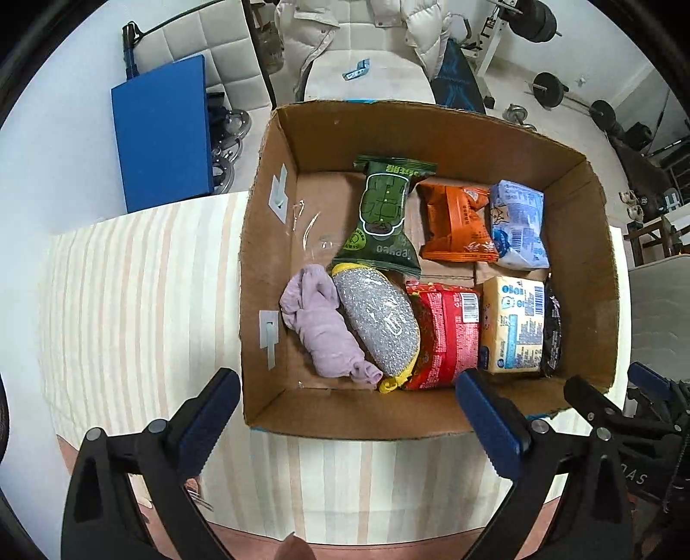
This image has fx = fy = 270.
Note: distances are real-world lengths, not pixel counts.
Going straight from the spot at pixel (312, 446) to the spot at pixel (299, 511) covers 10 cm.
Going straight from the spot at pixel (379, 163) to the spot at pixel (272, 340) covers 18 cm.
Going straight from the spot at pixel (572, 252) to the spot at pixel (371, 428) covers 28 cm.
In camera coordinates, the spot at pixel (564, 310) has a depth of 23 cm.
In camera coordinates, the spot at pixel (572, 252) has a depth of 22 cm.
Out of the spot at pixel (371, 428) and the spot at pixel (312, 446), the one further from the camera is the spot at pixel (312, 446).
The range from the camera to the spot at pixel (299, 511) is 23 cm.
